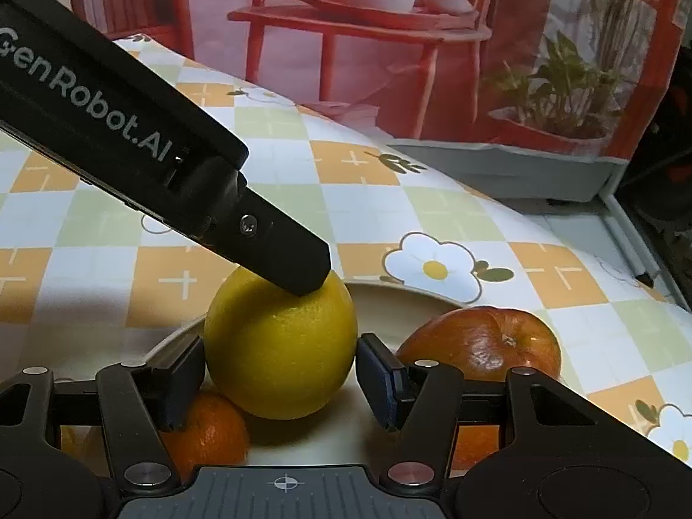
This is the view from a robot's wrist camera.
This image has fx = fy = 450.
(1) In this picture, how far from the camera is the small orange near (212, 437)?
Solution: The camera is separated from the small orange near (212, 437) by 13.4cm.
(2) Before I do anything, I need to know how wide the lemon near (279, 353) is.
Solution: Edge to edge, the lemon near (279, 353) spans 4.6cm.
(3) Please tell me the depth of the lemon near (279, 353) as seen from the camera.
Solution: The distance from the camera to the lemon near (279, 353) comes out to 12.3cm.
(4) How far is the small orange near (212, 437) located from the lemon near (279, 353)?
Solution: The distance from the small orange near (212, 437) to the lemon near (279, 353) is 4.0cm.
